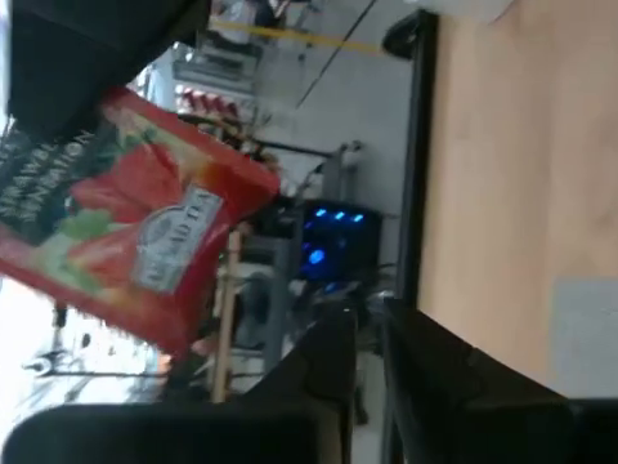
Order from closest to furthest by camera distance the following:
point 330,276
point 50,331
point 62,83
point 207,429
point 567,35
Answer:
point 207,429 < point 62,83 < point 567,35 < point 330,276 < point 50,331

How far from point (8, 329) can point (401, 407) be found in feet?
13.08

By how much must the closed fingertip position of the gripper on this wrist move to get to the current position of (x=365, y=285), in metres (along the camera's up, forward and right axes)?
(-0.239, 1.902, 0.258)

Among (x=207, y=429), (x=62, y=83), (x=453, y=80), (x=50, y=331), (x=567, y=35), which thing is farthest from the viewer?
(x=50, y=331)

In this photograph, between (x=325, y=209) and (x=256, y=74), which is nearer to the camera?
(x=325, y=209)

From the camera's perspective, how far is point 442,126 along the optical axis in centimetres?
41.0

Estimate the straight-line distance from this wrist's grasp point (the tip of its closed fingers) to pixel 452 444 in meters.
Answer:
0.05

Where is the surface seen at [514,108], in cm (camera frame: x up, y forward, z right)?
(9.4, 31.3, 15.8)

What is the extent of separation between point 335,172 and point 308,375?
3.00 m

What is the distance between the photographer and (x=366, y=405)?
242.5 centimetres

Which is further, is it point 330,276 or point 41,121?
point 330,276

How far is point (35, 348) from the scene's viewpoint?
3.26m

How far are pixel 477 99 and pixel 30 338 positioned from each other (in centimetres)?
382.3

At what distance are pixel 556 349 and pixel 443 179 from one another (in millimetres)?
195

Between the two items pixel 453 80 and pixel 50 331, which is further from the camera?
pixel 50 331

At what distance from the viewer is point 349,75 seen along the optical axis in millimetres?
3394

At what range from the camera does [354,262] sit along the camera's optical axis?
7.915ft

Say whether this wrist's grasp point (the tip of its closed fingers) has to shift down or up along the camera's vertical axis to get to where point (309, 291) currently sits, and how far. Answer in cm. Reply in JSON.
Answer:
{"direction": "down", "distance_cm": 32.5}

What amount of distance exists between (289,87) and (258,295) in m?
3.20

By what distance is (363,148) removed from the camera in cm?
291.0

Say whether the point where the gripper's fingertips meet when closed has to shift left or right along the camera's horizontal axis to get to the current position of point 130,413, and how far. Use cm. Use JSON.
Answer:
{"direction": "left", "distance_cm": 2.9}

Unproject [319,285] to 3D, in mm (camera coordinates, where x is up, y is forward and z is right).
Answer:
(-303, 2364, 64)

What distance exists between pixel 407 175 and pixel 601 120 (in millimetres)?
204

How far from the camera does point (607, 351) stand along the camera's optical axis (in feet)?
0.71

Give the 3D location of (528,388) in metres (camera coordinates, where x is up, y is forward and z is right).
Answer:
(-0.023, 0.059, 0.032)

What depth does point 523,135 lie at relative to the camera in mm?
300

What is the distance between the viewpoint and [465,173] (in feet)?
1.20
